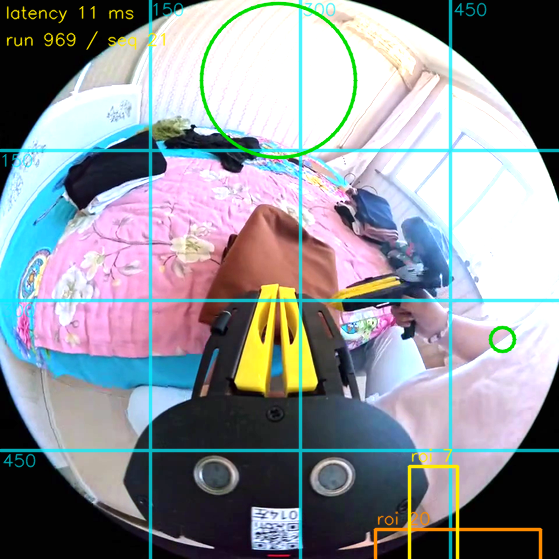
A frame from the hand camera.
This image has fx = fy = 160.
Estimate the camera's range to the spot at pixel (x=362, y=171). Estimated at 1.89 m.
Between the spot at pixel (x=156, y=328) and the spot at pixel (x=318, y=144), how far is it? About 2.62 m.
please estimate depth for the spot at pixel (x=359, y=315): Somewhere near 0.51 m.
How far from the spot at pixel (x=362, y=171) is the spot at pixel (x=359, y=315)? Roughly 2.43 m.
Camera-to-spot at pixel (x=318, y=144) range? Somewhere near 1.73 m.
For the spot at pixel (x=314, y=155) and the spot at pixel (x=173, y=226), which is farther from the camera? The spot at pixel (x=314, y=155) lies farther out.
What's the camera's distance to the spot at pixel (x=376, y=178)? Depth: 1.80 m.
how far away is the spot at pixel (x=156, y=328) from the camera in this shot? Approximately 0.25 m.
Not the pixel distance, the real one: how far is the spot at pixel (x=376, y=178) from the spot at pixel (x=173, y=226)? approx 2.58 m
